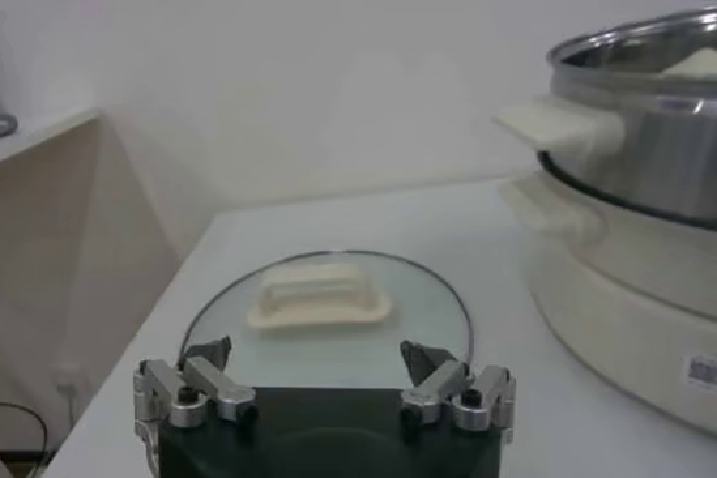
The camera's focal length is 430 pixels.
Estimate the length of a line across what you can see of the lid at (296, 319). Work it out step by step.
Physical size ≈ 28.7 cm
Endpoints: (195, 319), (468, 319)
Size in the image = 468 - 195 = 273 px
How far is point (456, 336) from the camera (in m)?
0.386
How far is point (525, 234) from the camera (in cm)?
50.7
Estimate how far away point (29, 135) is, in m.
0.574
